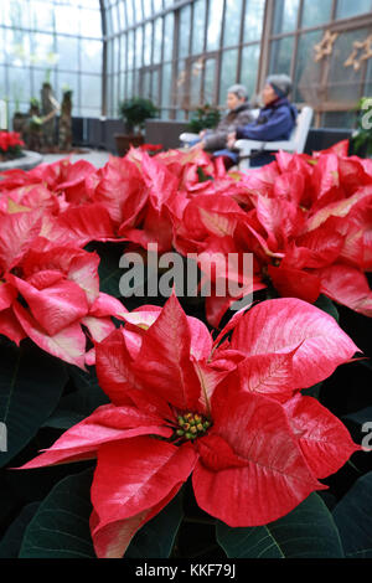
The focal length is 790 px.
Operator: What's the depth of pixel (x=351, y=278) in this frame? Report lengths in mm. Reply in plain English.
Robot: Pixel (x=351, y=278) sits about 819 mm away.
Operator: What's the depth of the red petal at (x=99, y=434) in this frame? Report lengths in mm. Reply in plain English.
Robot: The red petal at (x=99, y=434) sits about 589 mm away.
Operator: What's the depth of the red poinsettia flower at (x=210, y=418) in this frame? Report lengths in mm. Reply in plain English.
Robot: The red poinsettia flower at (x=210, y=418) sits about 629 mm away.
Operator: What's the depth of the green leaf at (x=287, y=535) in this frame? Report lengths in mm. Reply in plain English.
Robot: The green leaf at (x=287, y=535) sits about 579 mm away.
Operator: What's the depth of pixel (x=66, y=498) in this frame? Report lengths in mm. Reply in plain English.
Robot: Pixel (x=66, y=498) sits about 597 mm away.
